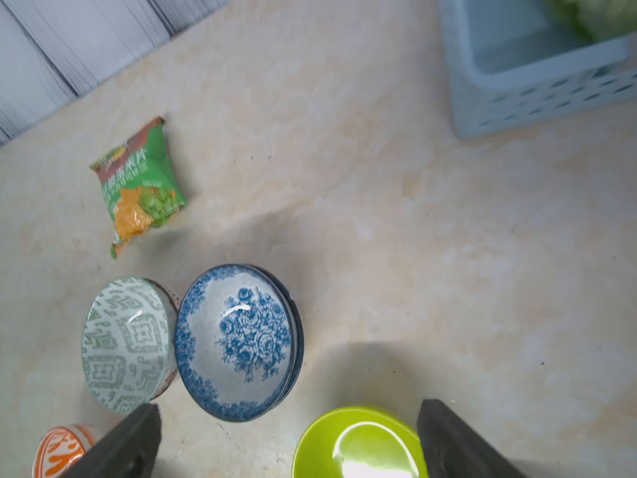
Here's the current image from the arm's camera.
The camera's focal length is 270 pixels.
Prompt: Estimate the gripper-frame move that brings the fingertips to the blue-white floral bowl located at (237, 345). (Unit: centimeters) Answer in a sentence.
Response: The hand-frame displacement from the fingertips to the blue-white floral bowl located at (237, 345) is 4.7 centimetres to the left, 10.1 centimetres down and 12.6 centimetres forward.

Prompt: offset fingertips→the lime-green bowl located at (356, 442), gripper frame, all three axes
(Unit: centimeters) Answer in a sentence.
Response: The lime-green bowl located at (356, 442) is 5.8 centimetres to the right, 14.6 centimetres down and 7.2 centimetres forward.

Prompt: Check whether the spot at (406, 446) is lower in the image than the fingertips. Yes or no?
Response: Yes.

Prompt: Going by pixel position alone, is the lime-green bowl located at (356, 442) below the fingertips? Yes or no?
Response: Yes.

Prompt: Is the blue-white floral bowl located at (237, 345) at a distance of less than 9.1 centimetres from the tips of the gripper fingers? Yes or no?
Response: No

